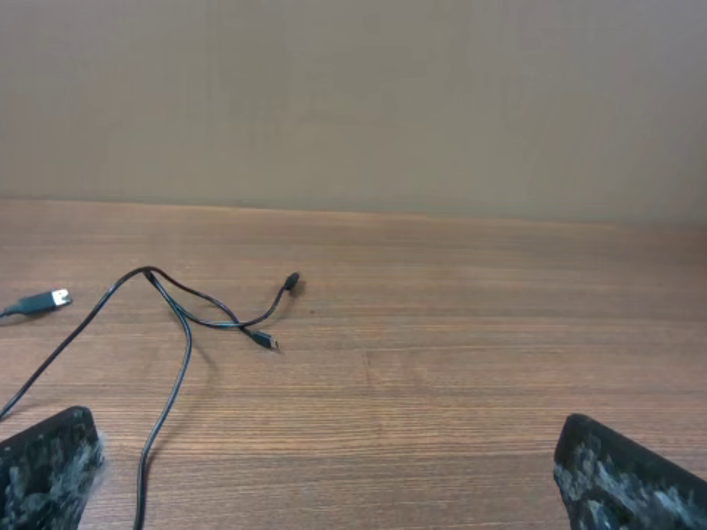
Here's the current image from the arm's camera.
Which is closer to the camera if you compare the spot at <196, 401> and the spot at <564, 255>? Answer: the spot at <196, 401>
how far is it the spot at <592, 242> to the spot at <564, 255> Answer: 7.2 centimeters
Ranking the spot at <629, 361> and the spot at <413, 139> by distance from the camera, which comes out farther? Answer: the spot at <413, 139>
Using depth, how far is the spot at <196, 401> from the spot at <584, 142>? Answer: 57.4 centimeters
